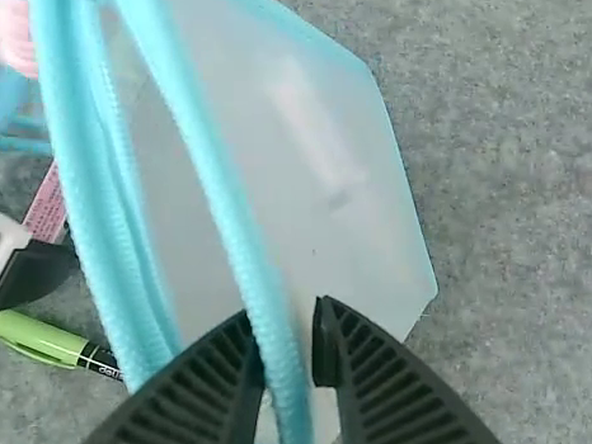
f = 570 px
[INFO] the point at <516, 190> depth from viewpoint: 0.31 metres
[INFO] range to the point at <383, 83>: 0.31 metres
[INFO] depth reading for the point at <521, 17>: 0.34 metres
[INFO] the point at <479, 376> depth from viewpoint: 0.28 metres
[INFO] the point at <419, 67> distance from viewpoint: 0.32 metres
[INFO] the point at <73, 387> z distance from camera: 0.26 metres
